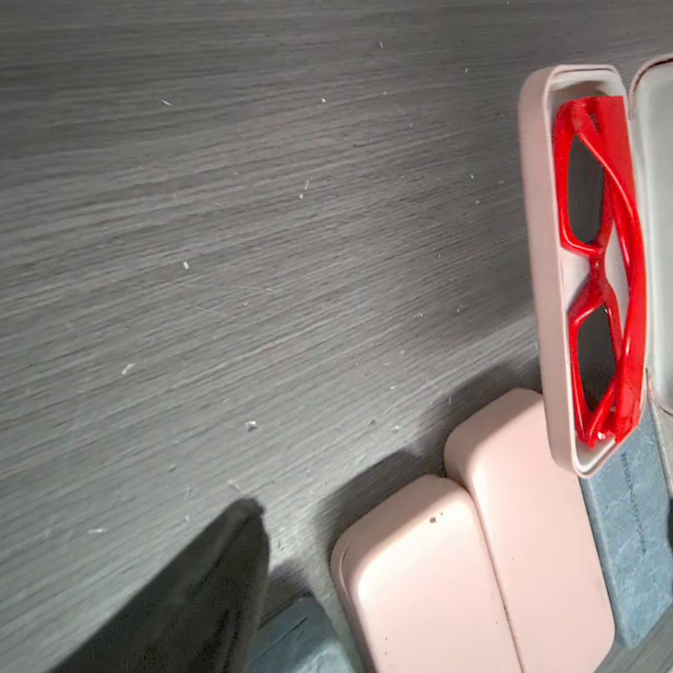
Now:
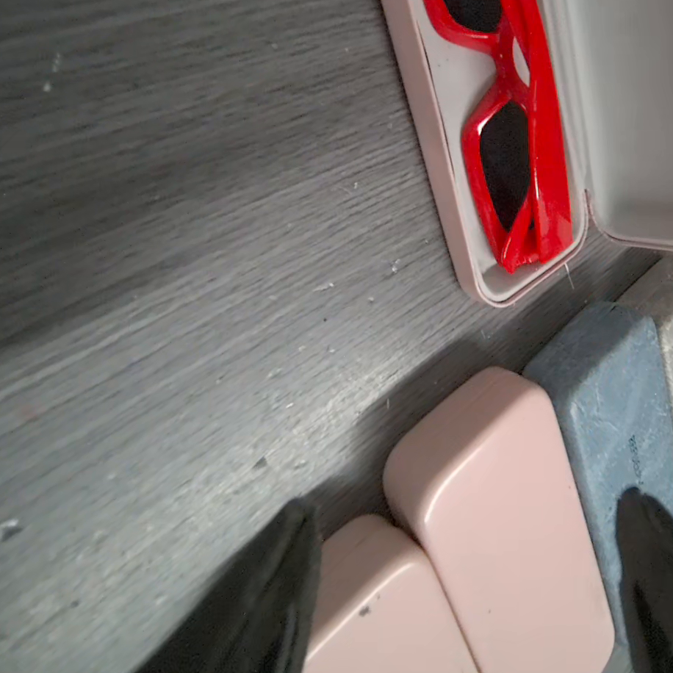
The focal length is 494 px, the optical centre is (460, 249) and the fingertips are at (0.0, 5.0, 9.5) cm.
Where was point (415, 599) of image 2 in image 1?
[463, 525]
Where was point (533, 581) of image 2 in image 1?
[546, 549]
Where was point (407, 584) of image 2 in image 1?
[459, 512]
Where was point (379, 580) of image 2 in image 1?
[443, 503]
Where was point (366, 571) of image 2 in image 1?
[434, 495]
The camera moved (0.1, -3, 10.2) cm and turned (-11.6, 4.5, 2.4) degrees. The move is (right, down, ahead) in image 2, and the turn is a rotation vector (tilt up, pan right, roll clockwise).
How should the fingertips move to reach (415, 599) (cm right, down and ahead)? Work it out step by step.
Same point in image 1: (463, 525)
Lens distortion: small
Corrected for the turn = (463, 525) rotated by (11.6, -4.5, -2.4) degrees = (434, 406)
Disparity in y = 406 − 599 = -193 px
Pixels from centre = 406 − 249 = 157 px
Depth = (focal length × move down − pixels from centre × move ahead) / disparity = (494 × (-3) − 157 × 10.2) / (-193) = (-1482 − 1601.4) / (-193) = -3083.4 / (-193) = 16.0 cm
Right of the camera ≈ -1.5 cm
Down from the camera ≈ 10.6 cm
From the fingertips = (right, down, depth) − fingertips = (-1.5, 10.6, 16.0) − (0.0, 5.0, 9.5) = (-1.5, 5.6, 6.5) cm
Between the fingers? no
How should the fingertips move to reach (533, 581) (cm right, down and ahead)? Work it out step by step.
Same point in image 1: (546, 549)
Lens distortion: small
Corrected for the turn = (546, 549) rotated by (11.6, -4.5, -2.4) degrees = (510, 421)
Disparity in y = 421 − 581 = -160 px
Pixels from centre = 421 − 249 = 172 px
Depth = (focal length × move down − pixels from centre × move ahead) / disparity = (494 × (-3) − 172 × 10.2) / (-160) = (-1482 − 1754.4) / (-160) = -3236.4 / (-160) = 20.2 cm
Right of the camera ≈ 3.0 cm
Down from the camera ≈ 12.8 cm
From the fingertips = (right, down, depth) − fingertips = (3.0, 12.8, 20.2) − (0.0, 5.0, 9.5) = (3.0, 7.8, 10.7) cm
Between the fingers? no
